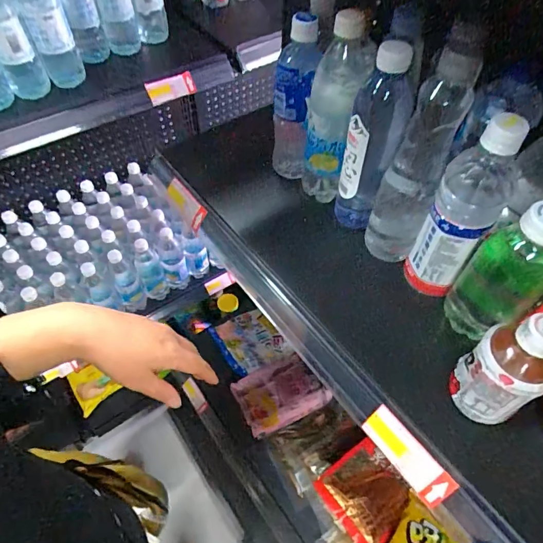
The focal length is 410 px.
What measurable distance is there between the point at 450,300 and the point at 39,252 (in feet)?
3.255

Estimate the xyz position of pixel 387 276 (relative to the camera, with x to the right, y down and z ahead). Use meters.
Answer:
(0.166, 0.007, 0.581)

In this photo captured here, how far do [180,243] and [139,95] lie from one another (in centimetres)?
41.0

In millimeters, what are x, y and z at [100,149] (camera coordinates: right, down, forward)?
(-481, -342, 1139)

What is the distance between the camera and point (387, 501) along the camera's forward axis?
0.818m

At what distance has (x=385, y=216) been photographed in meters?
0.489

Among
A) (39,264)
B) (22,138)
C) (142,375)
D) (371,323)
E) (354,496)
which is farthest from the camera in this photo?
(39,264)

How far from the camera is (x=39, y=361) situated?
1.198 feet

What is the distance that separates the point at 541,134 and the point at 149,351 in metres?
0.424

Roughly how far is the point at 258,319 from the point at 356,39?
0.791 m

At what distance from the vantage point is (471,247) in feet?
1.336

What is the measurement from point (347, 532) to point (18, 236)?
109.2cm

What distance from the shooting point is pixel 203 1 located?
3.476ft

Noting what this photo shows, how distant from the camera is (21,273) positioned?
3.200 feet

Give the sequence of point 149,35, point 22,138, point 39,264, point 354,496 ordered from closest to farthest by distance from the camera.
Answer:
point 22,138 → point 354,496 → point 149,35 → point 39,264

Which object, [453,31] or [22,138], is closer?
[453,31]

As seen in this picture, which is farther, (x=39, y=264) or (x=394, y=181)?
(x=39, y=264)

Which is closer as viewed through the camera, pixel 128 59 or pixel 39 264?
pixel 128 59

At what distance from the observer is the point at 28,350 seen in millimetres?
360

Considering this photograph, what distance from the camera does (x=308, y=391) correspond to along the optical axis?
0.969m

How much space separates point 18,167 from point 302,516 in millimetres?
1087

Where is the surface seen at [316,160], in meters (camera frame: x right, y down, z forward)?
(0.059, -0.145, 0.530)

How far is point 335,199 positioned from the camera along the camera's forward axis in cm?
57.4
